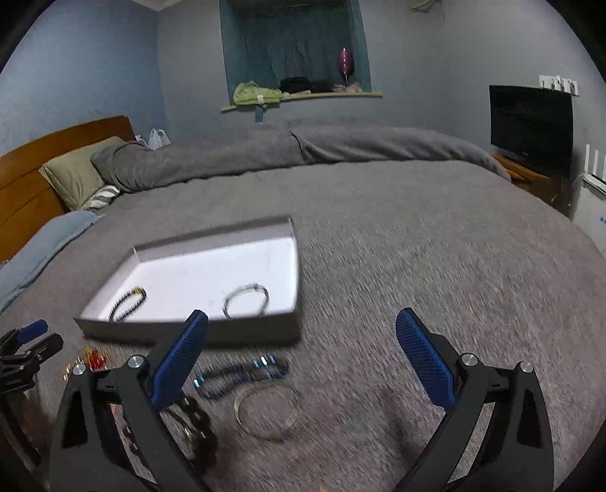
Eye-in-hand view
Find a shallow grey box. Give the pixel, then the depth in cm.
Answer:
(221, 332), 17.6 cm
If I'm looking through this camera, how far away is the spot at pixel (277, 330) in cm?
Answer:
around 17.7 cm
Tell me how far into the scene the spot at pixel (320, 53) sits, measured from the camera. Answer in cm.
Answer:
around 208.5 cm
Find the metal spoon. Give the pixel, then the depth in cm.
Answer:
No metal spoon in view, so I can't say.
